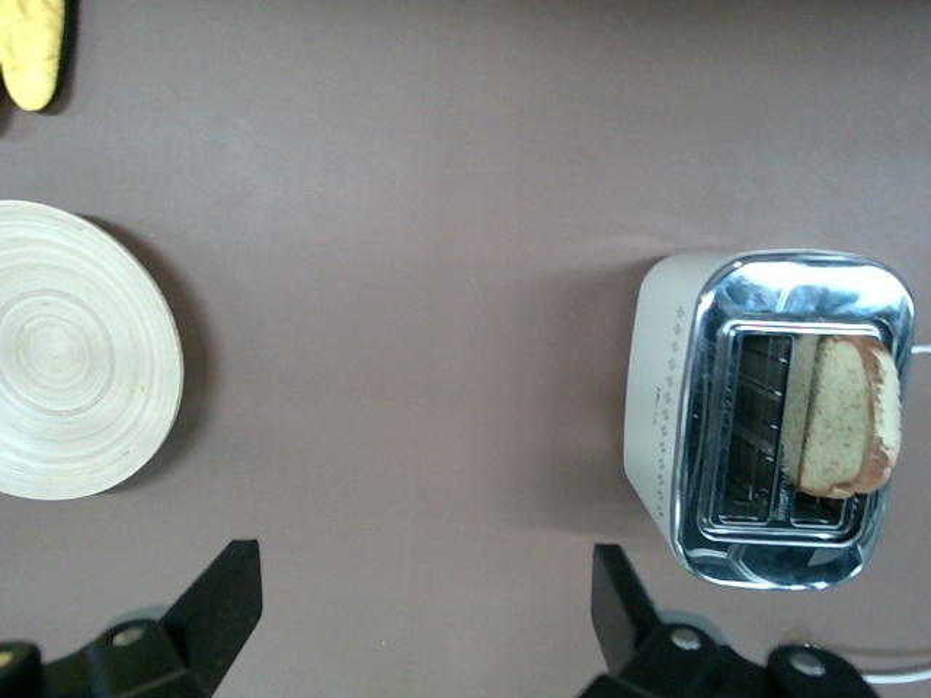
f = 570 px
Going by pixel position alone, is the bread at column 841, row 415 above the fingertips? Yes.
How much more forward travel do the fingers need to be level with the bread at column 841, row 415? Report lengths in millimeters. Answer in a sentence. In the gripper's forward direction, the gap from the tips to the bread at column 841, row 415 measures 197 mm.
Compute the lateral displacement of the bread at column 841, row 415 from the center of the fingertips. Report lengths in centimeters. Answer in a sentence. Seen from the wrist camera, the bread at column 841, row 415 is offset from the fingertips by 25.4 cm to the right.
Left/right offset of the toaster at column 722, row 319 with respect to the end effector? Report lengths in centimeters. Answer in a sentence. For the fingers to line up with the toaster at column 722, row 319, the hand should shift 18.5 cm to the right.
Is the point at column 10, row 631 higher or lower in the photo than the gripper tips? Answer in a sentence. In the photo, the point at column 10, row 631 appears lower than the gripper tips.
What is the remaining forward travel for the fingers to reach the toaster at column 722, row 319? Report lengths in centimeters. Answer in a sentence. Along the gripper's pointing direction, the toaster at column 722, row 319 lies ahead of the fingertips by 22.5 cm.
